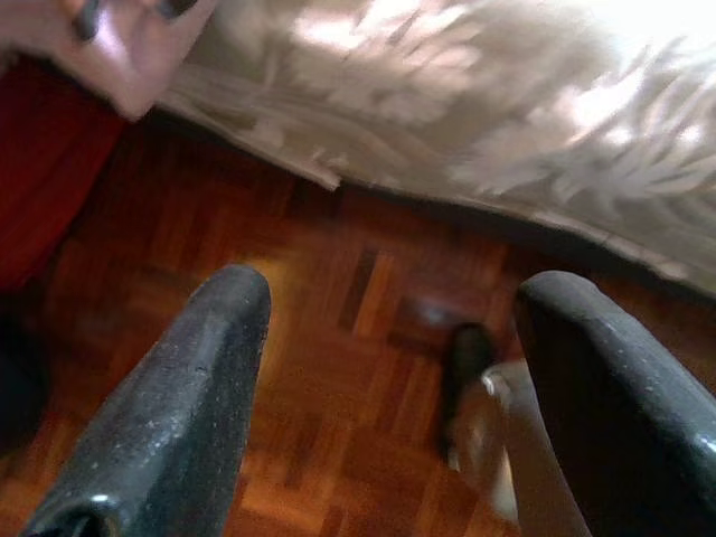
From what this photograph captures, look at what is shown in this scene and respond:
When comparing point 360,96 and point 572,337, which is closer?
point 572,337

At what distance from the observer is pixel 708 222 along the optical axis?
0.282 m

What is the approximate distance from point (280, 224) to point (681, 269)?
49.7 centimetres

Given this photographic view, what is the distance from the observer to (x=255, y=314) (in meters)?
0.087

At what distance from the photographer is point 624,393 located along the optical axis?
63 mm

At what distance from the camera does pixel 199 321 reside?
7.1cm

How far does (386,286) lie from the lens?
664 mm

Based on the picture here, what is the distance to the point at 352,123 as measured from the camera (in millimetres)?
290

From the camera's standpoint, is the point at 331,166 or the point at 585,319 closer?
the point at 585,319

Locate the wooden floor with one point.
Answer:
(335, 313)

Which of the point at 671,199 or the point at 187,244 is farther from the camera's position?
the point at 187,244

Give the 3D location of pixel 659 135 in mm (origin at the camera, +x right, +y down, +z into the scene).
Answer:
(166, -74, 247)

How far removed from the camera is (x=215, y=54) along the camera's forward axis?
26.5 centimetres

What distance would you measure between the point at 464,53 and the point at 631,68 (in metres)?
0.088

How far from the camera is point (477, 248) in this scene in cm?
66.2

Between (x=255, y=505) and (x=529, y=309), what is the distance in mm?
688

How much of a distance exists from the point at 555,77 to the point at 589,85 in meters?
0.019

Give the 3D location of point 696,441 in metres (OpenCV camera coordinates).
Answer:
(0.041, 0.021, 0.054)
